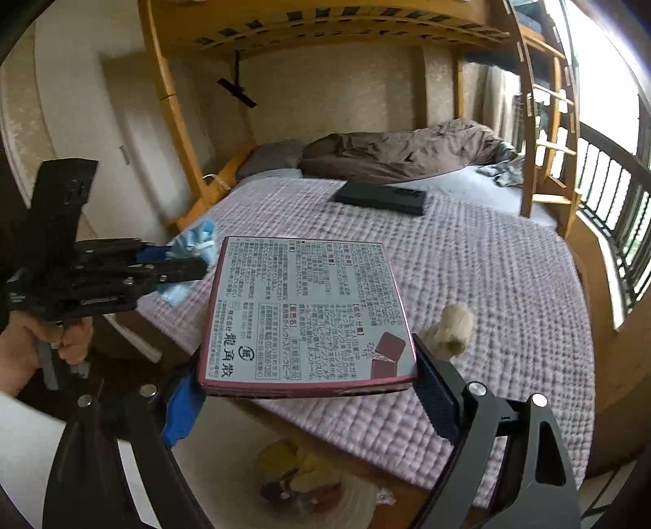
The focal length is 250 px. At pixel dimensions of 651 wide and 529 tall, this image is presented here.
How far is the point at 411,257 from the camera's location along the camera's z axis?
0.32 metres

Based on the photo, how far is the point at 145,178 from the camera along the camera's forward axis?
125.3 cm

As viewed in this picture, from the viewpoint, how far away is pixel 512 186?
3.663ft

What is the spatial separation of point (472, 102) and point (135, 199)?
2780 millimetres

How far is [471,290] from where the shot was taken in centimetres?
26.4

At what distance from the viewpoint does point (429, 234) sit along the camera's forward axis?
1.149 ft

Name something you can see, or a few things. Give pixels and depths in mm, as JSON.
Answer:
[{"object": "mask", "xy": [191, 248], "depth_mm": 216}, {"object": "beige wad", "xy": [451, 330], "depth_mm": 184}, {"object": "phone", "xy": [380, 198], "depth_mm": 417}, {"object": "flat box", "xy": [304, 313], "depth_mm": 102}, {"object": "trash bin", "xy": [309, 484], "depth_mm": 331}]

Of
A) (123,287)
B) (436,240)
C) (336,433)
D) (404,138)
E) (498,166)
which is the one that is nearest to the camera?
(123,287)

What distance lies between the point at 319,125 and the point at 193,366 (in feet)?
7.84

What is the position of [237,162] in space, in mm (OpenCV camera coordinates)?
(-533, -800, 1609)

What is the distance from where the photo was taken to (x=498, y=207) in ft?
3.36

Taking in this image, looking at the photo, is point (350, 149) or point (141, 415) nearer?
point (141, 415)

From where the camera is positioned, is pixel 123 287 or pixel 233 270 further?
pixel 123 287

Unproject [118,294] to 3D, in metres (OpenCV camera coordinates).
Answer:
(-0.141, 0.013, 0.143)

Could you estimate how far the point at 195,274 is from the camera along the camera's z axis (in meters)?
0.22

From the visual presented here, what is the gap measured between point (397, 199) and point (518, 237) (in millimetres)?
228

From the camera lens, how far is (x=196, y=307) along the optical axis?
12.93 inches

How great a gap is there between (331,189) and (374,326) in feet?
1.46
